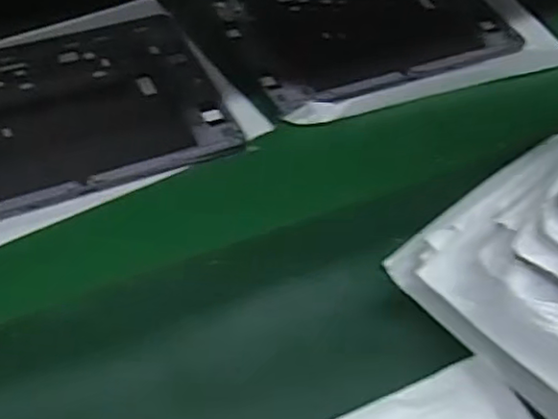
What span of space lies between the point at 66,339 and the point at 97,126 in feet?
0.586

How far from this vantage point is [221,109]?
0.516 metres

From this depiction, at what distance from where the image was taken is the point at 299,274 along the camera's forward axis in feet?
1.415

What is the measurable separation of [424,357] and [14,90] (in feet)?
1.200

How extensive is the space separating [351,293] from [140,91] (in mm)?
239

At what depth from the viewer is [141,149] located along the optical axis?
19.08 inches

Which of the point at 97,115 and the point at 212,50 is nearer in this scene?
the point at 97,115

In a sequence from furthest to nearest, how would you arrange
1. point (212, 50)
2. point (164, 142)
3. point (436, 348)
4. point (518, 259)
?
point (212, 50), point (164, 142), point (436, 348), point (518, 259)

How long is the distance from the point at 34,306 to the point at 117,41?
26.1cm

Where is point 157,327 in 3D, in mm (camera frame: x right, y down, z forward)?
(-81, 78, 415)

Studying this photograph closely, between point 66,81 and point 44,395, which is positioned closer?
point 44,395

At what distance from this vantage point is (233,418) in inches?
16.28

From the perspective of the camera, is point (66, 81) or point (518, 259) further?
point (66, 81)

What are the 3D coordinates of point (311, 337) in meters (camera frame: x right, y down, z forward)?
(0.021, 0.084, 0.421)

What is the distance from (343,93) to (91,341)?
28.8cm

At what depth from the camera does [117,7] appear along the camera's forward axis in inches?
22.84

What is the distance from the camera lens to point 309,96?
536 millimetres

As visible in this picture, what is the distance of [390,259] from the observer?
0.438 meters

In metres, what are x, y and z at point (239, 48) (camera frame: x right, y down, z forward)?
(-0.035, -0.137, 0.562)

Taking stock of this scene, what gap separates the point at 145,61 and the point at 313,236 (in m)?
0.219

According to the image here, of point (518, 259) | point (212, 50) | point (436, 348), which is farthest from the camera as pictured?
point (212, 50)

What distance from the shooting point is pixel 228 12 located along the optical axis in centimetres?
59.6

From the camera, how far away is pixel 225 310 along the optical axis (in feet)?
1.394
